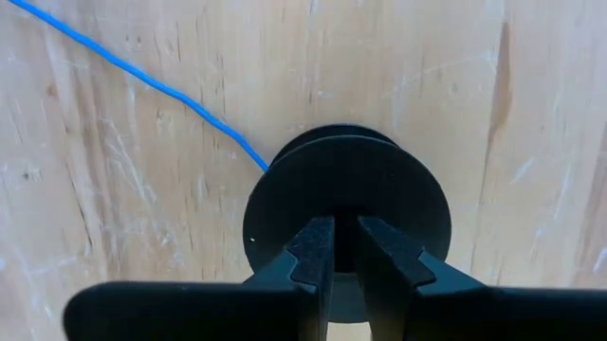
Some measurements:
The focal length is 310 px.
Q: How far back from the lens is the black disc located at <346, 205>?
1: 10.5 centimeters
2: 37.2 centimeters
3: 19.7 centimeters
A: 1
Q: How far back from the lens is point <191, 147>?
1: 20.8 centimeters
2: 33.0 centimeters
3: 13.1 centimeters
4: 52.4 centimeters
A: 3
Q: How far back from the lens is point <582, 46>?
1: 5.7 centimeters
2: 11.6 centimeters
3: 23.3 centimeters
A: 2
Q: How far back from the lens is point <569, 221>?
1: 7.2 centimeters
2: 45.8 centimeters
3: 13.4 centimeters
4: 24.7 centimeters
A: 3
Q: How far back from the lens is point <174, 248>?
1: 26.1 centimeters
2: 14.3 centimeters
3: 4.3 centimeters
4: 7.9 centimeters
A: 2
